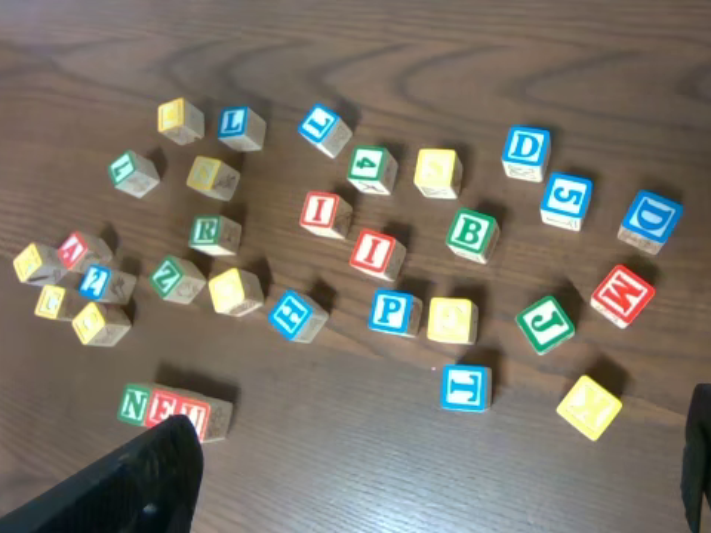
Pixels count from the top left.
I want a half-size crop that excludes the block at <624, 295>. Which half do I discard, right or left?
right

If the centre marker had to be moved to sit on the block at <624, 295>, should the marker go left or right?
right

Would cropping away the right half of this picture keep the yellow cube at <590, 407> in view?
no

